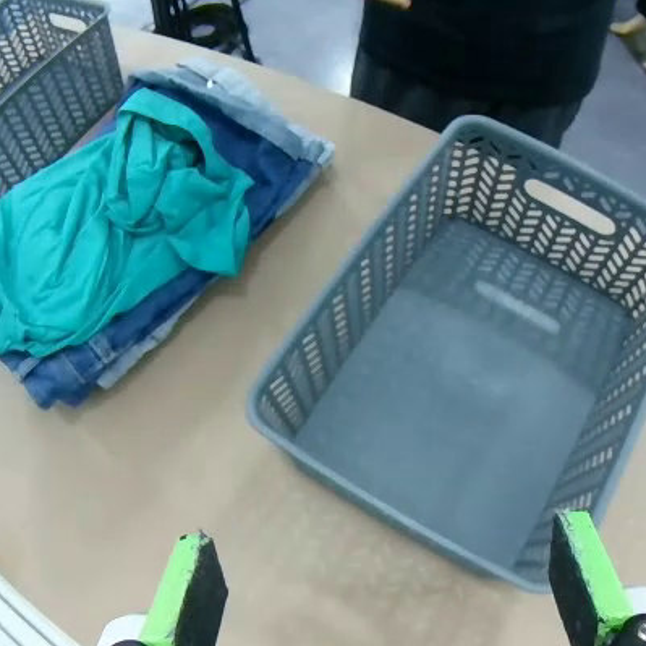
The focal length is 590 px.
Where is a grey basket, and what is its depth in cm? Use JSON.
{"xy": [465, 382], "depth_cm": 49.0}
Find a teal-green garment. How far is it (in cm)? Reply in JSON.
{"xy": [94, 232], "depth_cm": 41.1}
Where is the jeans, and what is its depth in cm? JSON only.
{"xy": [277, 154], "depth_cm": 48.5}
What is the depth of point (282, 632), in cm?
41.3
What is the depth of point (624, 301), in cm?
52.2
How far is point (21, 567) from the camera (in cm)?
40.5
